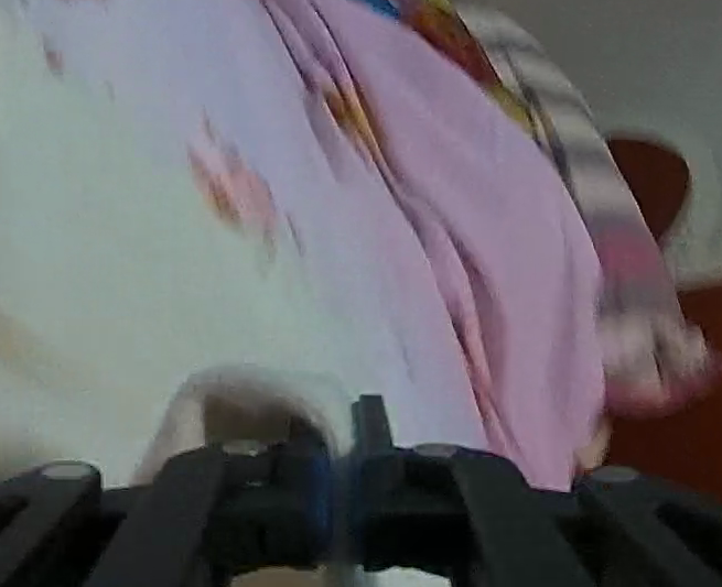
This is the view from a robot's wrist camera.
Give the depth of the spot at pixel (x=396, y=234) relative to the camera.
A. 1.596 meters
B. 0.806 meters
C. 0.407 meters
B.
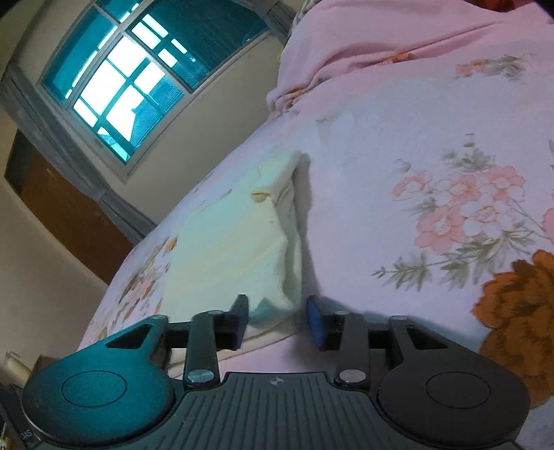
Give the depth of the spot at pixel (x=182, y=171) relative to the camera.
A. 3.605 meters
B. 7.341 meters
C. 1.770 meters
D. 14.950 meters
C.
